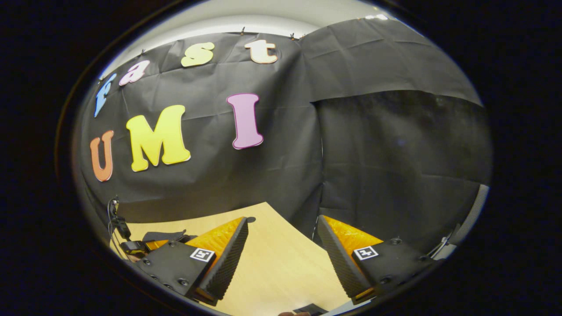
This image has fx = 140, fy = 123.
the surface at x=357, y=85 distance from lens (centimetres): 57.0
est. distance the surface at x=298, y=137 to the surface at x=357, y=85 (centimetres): 50.7
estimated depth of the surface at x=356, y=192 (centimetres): 76.4
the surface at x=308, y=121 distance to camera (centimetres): 85.2
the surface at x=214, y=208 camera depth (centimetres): 66.3
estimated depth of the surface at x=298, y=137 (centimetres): 85.2
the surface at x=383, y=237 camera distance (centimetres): 60.9
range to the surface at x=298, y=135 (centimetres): 85.1
